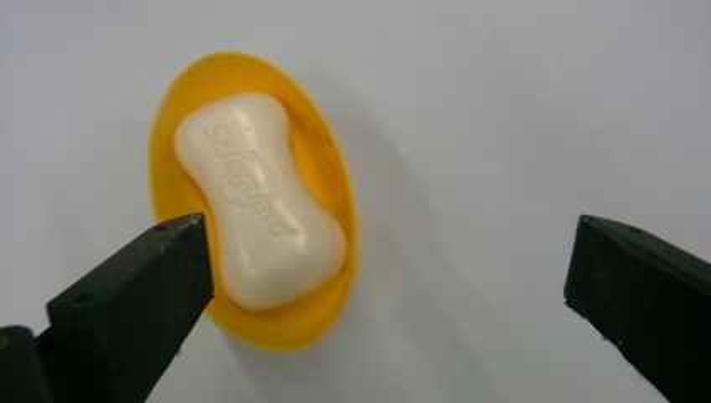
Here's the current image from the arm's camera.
distance camera the oval orange soap dish
Measure in millimeters. No need to be exact.
roughly 156 millimeters
